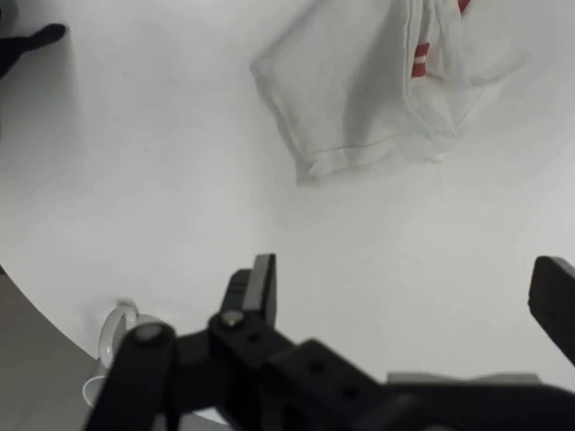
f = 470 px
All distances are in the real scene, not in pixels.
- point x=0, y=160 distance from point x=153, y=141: 171 millimeters
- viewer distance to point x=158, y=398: 88 millimeters
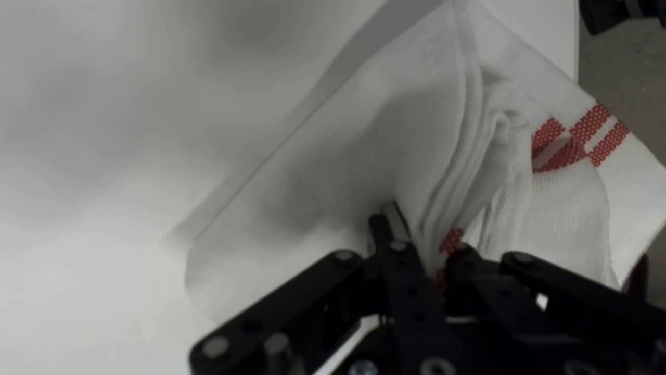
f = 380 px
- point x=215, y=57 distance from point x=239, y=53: 9 millimeters
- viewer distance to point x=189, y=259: 186 millimeters
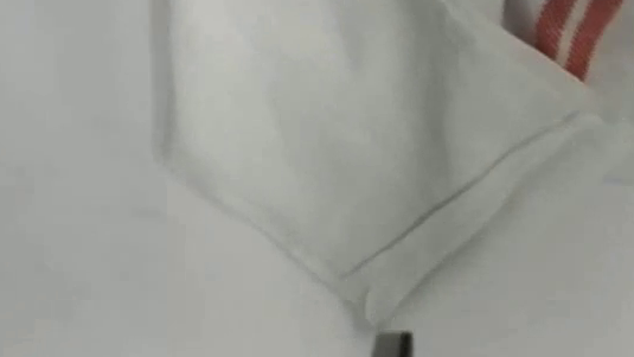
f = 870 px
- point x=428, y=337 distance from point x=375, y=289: 35 millimeters
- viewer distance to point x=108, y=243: 410 millimeters
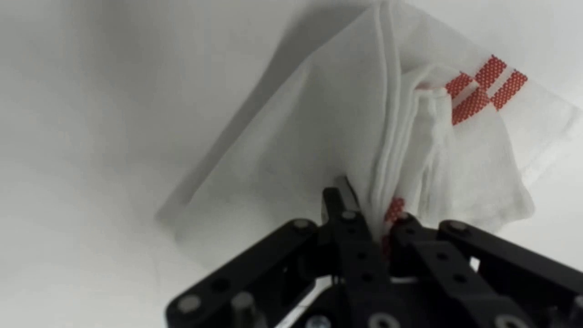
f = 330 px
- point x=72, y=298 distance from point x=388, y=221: 203 millimeters
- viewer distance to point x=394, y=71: 148 millimeters
